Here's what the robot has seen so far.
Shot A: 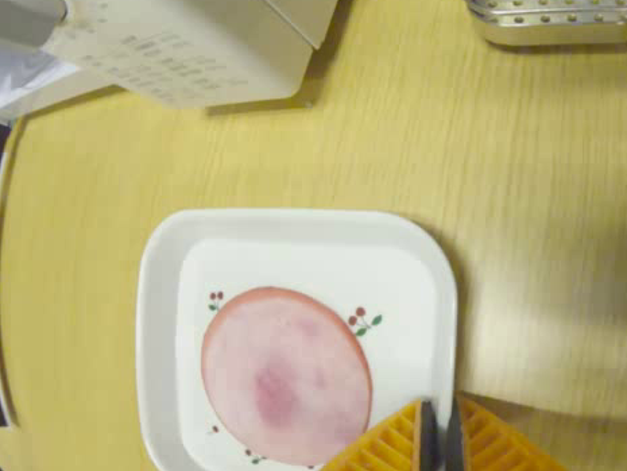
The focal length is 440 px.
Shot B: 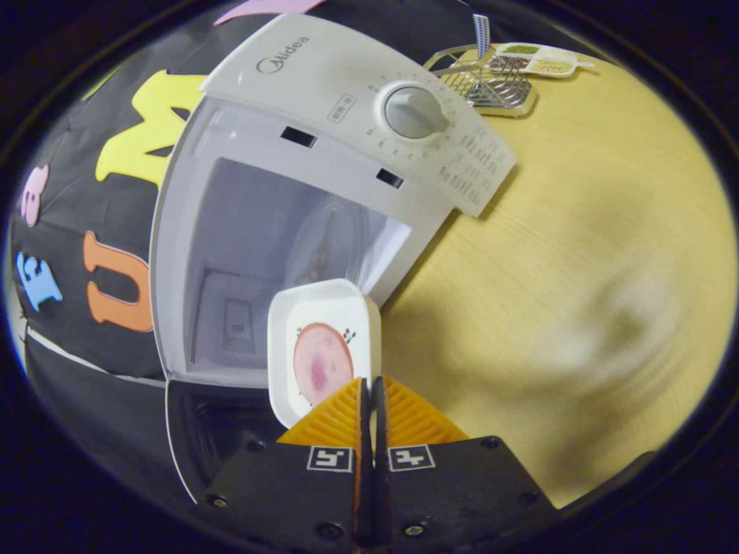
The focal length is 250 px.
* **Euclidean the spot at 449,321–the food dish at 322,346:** 12 cm.
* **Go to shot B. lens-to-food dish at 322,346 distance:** 19 cm.
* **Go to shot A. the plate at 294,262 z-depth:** 17 cm.
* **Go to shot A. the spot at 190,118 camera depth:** 24 cm.
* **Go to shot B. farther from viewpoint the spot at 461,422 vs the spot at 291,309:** The spot at 291,309.
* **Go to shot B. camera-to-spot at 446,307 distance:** 23 cm.
